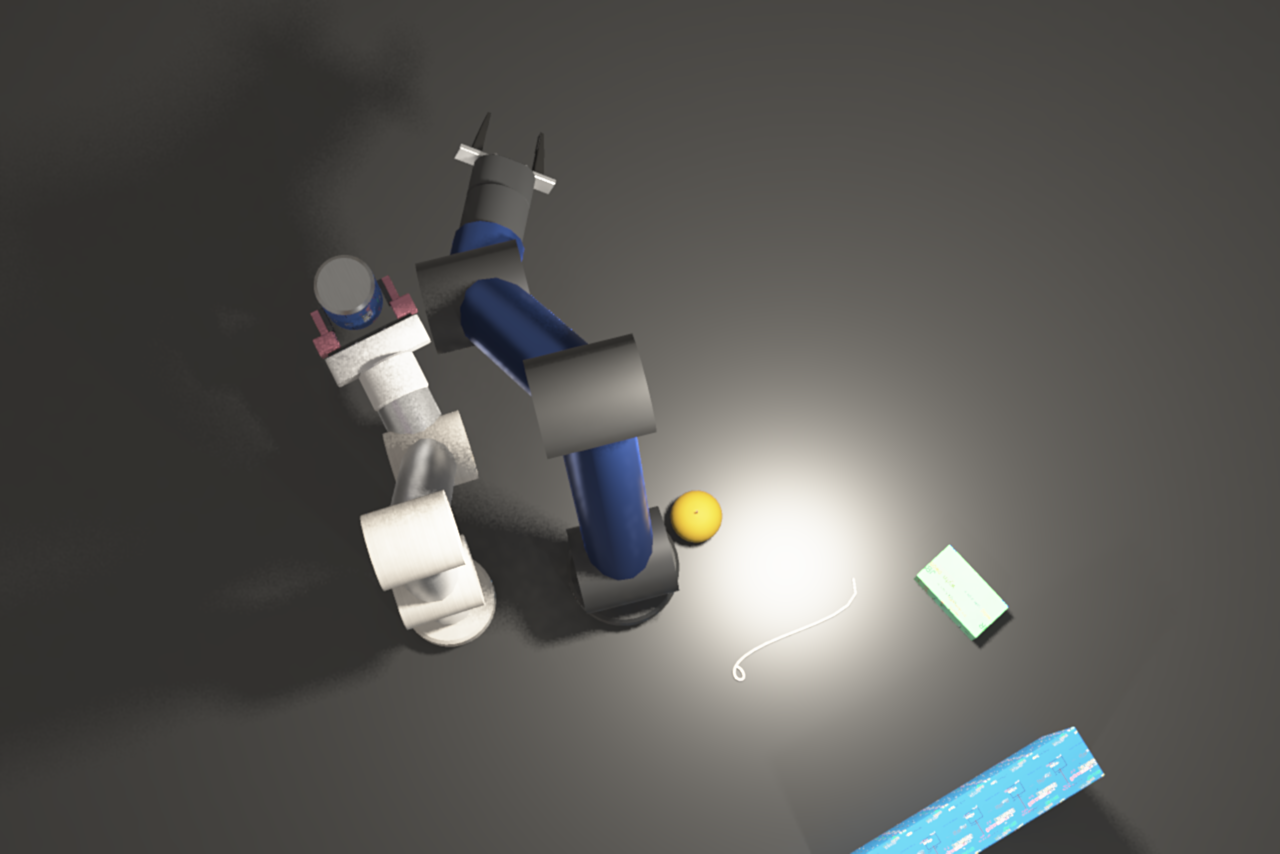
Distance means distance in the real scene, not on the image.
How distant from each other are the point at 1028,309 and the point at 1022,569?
0.31 metres

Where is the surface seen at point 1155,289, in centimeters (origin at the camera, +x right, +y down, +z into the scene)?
(60.9, -16.3, 257.6)

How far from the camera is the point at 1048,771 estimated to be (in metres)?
2.28

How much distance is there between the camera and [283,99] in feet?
8.62

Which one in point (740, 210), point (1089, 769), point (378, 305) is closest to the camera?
point (1089, 769)

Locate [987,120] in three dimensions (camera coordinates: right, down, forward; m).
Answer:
(0.417, -0.368, 2.618)

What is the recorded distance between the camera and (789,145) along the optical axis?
8.572 ft

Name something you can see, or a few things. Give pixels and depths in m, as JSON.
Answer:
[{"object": "can", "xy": [348, 292], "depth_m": 2.361}]

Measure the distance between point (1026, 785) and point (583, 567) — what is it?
20.64 inches

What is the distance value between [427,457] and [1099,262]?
2.775 ft

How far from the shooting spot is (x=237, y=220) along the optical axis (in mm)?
2598

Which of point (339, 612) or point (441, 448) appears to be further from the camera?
point (339, 612)

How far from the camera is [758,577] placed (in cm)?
251.2

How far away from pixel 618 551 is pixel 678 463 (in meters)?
0.26

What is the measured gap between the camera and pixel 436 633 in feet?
8.09

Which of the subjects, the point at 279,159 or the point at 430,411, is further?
the point at 279,159

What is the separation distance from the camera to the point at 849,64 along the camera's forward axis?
8.636ft

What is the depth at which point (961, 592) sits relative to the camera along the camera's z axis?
2.47 meters
